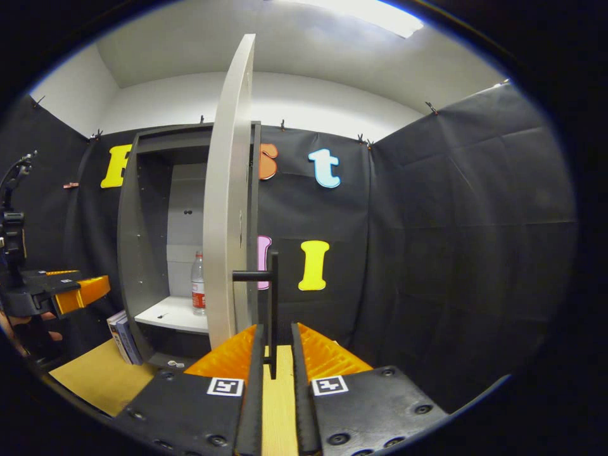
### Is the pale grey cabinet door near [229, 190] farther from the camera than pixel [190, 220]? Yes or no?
No

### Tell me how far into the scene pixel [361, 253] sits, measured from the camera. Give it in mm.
~1140 mm

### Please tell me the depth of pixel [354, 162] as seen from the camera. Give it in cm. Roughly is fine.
~117 cm

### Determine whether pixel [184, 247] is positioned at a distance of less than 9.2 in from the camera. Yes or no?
No

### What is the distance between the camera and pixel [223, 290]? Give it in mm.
~102 mm

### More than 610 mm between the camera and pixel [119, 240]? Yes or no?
No

